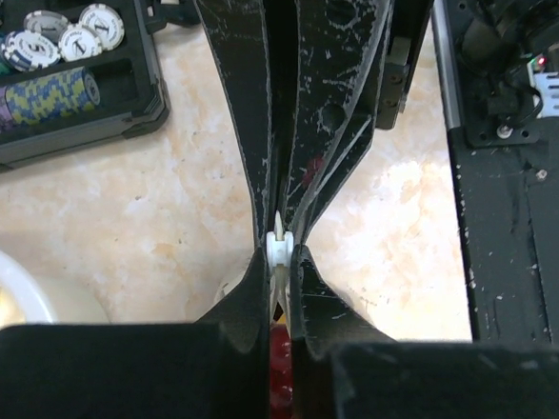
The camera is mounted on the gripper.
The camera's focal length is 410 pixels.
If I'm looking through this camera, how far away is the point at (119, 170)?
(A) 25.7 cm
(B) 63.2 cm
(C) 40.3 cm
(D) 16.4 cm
(C) 40.3 cm
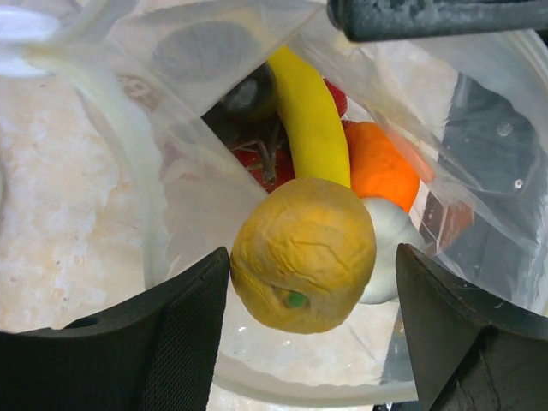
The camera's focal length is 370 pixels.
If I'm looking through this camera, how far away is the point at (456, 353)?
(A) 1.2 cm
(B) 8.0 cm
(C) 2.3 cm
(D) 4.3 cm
(B) 8.0 cm
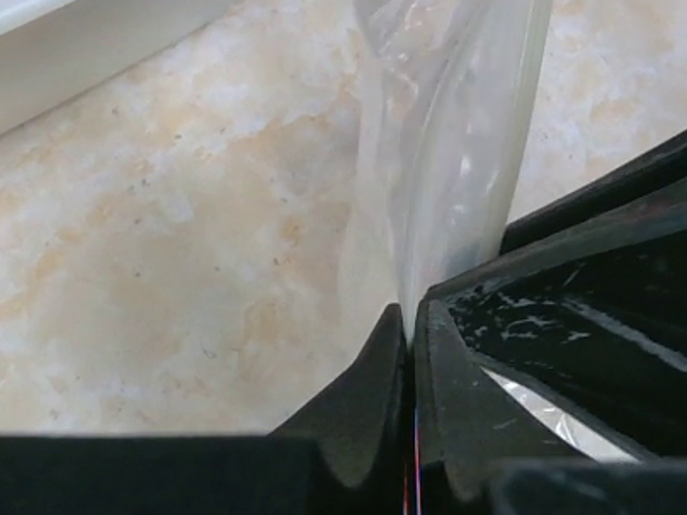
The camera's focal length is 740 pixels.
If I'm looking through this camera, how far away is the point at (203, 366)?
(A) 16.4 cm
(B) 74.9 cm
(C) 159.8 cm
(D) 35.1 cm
(D) 35.1 cm
